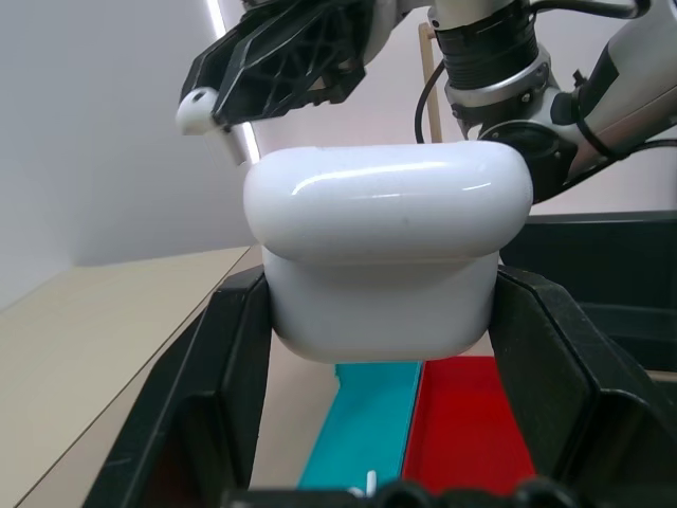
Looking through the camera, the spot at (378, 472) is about 25.1 cm away.
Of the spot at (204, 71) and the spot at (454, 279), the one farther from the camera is the spot at (204, 71).
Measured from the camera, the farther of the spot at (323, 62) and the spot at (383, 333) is the spot at (323, 62).
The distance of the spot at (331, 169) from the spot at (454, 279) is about 3.5 cm.
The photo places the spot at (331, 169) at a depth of 7.2 cm.
